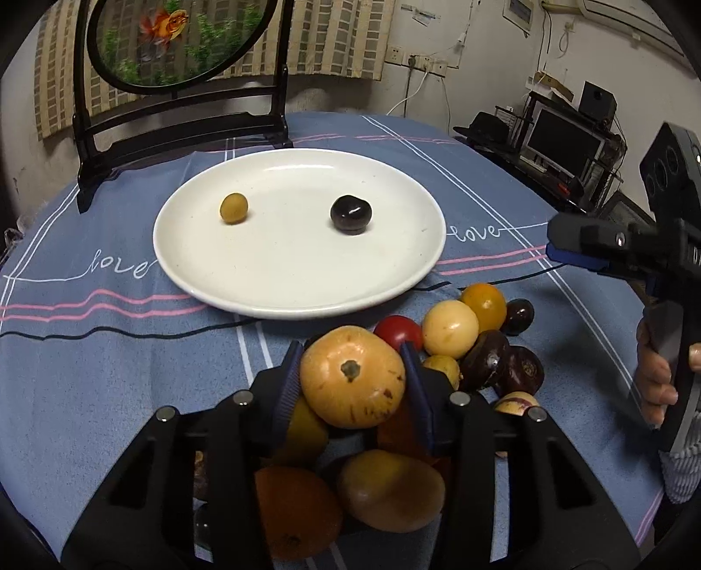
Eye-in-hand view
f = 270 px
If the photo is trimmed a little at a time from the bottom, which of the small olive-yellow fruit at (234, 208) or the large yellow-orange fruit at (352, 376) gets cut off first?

The large yellow-orange fruit

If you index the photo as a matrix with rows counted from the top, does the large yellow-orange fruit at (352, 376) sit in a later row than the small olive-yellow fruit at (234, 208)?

Yes

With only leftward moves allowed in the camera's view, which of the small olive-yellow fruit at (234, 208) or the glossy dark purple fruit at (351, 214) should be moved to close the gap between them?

The glossy dark purple fruit

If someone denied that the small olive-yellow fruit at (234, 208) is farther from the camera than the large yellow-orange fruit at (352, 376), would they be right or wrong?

Wrong

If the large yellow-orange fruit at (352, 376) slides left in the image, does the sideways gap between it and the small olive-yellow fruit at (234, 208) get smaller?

Yes

